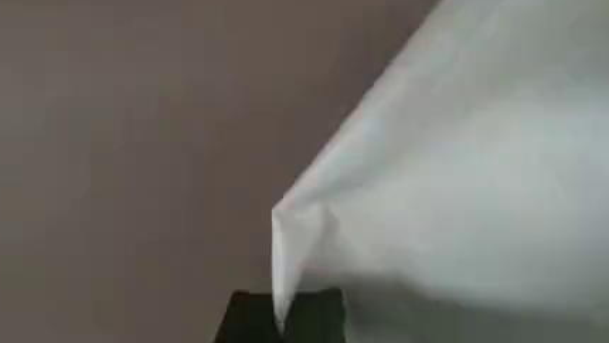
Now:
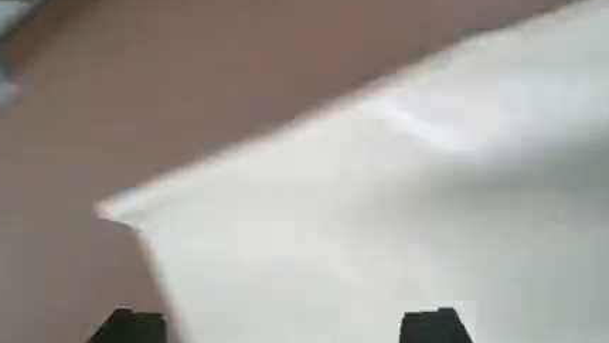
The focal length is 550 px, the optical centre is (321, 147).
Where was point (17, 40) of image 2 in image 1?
out of view
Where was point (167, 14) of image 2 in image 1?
out of view
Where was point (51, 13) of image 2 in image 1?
out of view
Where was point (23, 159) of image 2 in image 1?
out of view
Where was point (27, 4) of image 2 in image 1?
out of view
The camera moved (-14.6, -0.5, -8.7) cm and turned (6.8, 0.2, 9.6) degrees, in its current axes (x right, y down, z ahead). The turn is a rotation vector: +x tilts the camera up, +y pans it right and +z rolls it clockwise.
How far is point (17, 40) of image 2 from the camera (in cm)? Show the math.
Match in image 1: out of view, so can't triangulate
Depth ≈ 46.5 cm
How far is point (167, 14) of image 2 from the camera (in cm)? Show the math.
Match in image 1: out of view, so can't triangulate
Depth ≈ 37.7 cm
